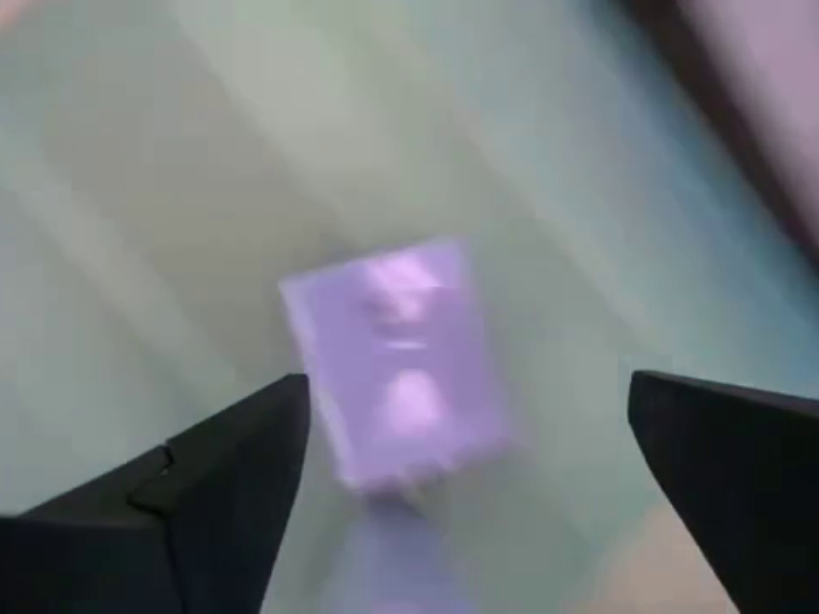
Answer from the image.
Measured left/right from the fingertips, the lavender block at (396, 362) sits 1.7cm to the left.
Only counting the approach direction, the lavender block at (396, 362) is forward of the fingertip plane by 2.9cm.
